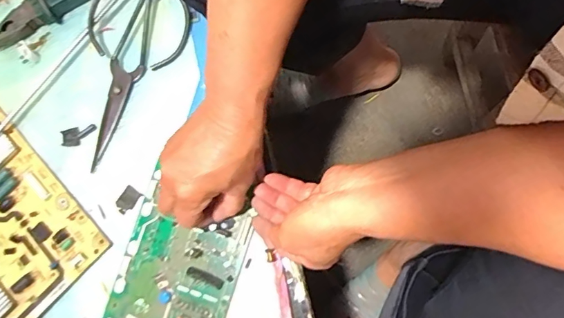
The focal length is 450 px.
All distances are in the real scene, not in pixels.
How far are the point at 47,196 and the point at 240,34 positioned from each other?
27.9cm

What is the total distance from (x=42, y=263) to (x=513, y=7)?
513 millimetres

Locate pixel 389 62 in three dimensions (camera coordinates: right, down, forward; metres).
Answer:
(0.157, -0.141, 0.661)

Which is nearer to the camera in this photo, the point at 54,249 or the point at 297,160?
the point at 54,249

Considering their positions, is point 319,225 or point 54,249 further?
point 54,249

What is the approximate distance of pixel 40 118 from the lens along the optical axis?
0.475 m

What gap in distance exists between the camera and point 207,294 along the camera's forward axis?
0.420 m

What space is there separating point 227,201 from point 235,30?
0.493ft

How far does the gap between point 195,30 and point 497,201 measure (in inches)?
13.41

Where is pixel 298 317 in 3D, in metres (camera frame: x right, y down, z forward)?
(0.016, 0.149, 0.424)

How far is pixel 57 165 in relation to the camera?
1.517 ft

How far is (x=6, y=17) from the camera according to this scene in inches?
19.43

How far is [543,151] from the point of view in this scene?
0.259 meters

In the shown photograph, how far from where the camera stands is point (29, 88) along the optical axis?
48.5 centimetres

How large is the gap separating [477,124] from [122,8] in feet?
1.548

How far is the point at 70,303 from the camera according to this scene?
0.441m

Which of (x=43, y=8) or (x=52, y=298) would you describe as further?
(x=43, y=8)

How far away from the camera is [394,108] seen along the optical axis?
730 mm

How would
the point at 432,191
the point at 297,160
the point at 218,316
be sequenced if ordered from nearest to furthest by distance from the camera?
the point at 432,191
the point at 218,316
the point at 297,160

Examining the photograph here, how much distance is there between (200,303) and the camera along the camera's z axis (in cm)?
42.1

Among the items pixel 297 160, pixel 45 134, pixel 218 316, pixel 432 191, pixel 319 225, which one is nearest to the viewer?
pixel 432 191

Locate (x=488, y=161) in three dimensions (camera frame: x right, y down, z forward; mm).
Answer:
(125, 1, 275)

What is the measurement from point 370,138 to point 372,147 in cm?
1.5
